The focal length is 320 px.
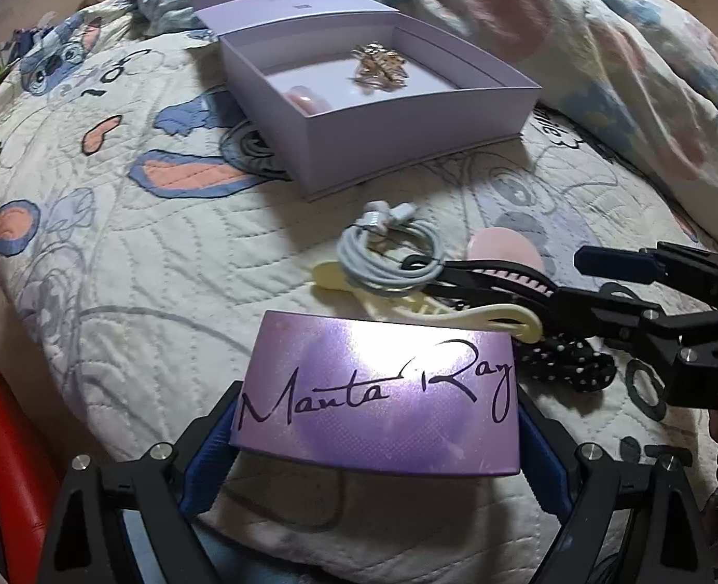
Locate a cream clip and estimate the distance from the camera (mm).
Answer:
[427,306], 137 mm

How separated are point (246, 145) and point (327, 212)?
0.097 meters

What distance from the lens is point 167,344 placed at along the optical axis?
0.420 feet

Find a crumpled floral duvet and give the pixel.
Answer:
(609, 49)

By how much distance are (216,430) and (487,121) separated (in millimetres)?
262

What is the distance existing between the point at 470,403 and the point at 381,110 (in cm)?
15.3

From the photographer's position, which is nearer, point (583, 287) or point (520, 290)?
point (520, 290)

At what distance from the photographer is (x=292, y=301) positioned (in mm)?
155

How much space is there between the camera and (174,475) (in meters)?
0.063

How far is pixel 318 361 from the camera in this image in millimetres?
100

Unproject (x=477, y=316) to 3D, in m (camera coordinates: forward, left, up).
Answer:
(0.129, -0.050, -0.011)

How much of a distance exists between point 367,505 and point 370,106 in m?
0.190

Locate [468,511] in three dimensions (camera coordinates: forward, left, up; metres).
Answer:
(0.103, -0.044, -0.091)

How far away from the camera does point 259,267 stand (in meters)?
0.162

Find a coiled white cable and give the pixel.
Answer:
(391, 256)

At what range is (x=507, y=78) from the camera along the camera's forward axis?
229 millimetres

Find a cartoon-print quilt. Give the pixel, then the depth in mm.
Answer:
(116, 256), 148 mm

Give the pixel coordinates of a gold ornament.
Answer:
(378, 67)

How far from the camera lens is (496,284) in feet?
0.469

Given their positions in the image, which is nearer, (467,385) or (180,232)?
(467,385)

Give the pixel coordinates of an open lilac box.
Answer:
[375,100]

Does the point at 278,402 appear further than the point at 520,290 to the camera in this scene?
No

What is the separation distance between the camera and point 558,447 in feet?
0.221
